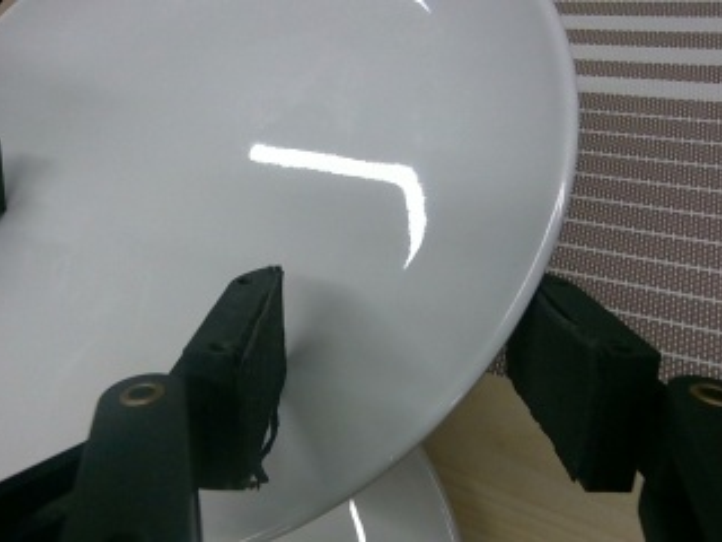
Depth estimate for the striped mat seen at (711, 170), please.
210 mm
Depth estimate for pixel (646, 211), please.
209 mm
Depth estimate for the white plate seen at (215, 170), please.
127 mm
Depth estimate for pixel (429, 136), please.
98 mm
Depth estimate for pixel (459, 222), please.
89 mm
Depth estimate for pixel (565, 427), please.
77 mm
